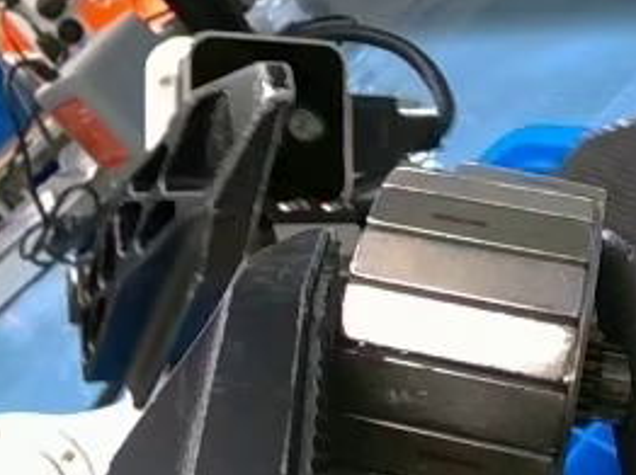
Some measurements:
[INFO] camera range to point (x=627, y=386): 9 cm
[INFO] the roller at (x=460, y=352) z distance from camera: 8 cm
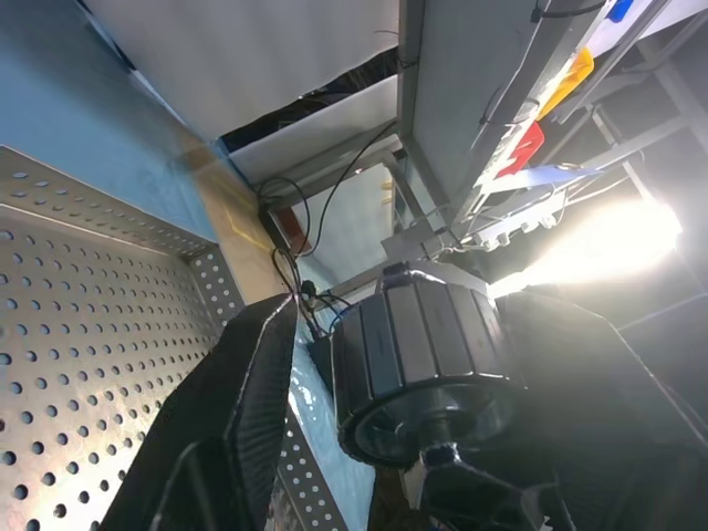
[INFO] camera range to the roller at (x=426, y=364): 7 cm
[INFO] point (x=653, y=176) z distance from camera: 114 cm
